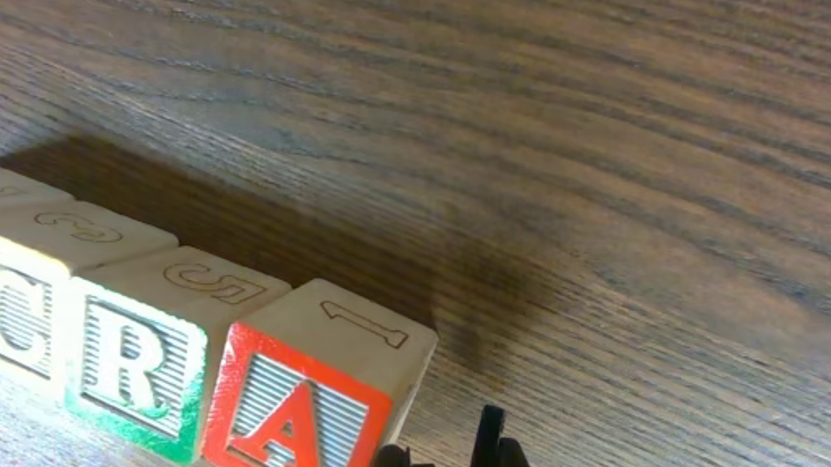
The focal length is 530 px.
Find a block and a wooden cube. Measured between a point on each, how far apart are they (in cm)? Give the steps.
Block: pixel (326, 358), depth ~ 8.9 cm
Wooden cube: pixel (155, 306), depth ~ 9.2 cm
Offset in the image plane ~ 3.2 cm
Depth offset = 9.2 - 8.9 = 0.3 cm
Straight-line distance = sqrt(offset in the image plane**2 + depth offset**2) = sqrt(3.2**2 + 0.3**2) = 3.2 cm
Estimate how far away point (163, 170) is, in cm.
11.9
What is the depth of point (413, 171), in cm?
10.3
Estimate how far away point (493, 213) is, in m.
0.101
